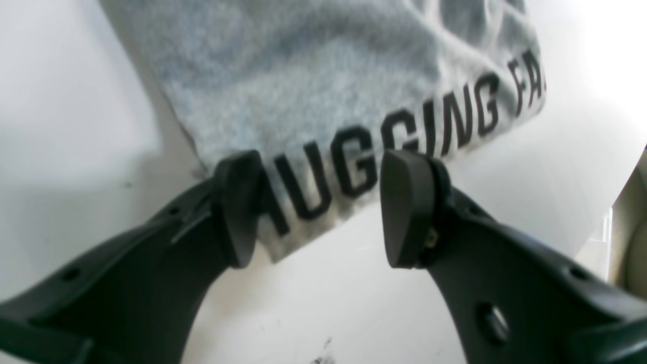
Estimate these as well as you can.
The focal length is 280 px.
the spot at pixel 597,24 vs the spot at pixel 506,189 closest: The spot at pixel 506,189.
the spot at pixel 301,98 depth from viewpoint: 141 millimeters.
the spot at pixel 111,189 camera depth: 140 millimeters.
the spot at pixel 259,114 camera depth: 137 millimeters.
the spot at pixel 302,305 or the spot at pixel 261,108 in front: The spot at pixel 261,108.
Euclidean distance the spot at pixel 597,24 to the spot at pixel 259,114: 351 millimeters.
